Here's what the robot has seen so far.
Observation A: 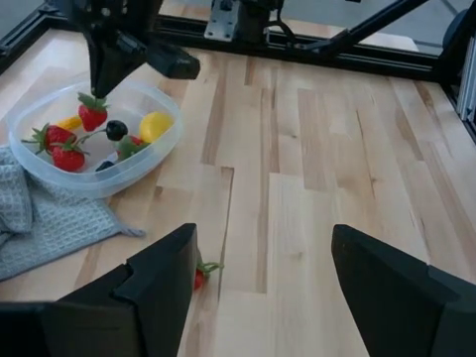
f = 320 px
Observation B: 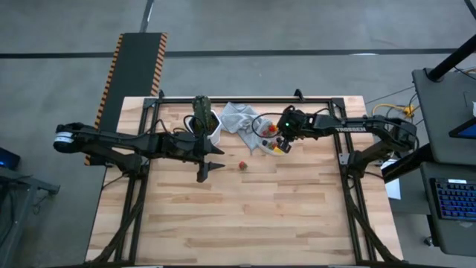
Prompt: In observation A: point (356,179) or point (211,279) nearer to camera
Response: point (211,279)

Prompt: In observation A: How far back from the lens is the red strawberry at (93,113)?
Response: 37 centimeters

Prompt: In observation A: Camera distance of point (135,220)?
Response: 35 centimeters

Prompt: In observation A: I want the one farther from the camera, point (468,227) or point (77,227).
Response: point (468,227)

